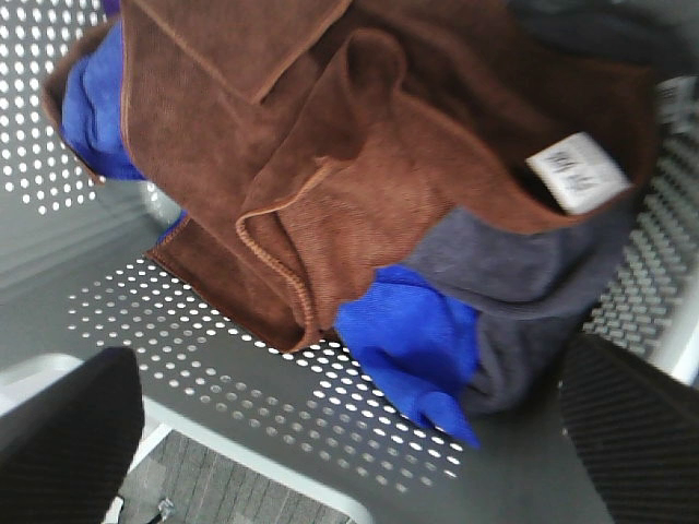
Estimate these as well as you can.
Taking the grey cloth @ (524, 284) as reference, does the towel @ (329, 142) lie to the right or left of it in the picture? Left
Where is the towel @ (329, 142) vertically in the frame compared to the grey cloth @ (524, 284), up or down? Up
